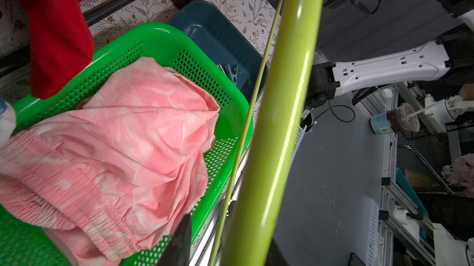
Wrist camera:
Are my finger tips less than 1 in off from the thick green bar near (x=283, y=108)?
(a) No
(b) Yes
a
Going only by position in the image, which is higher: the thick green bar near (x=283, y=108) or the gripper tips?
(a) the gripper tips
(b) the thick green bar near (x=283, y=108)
b
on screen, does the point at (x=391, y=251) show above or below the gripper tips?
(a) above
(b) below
b
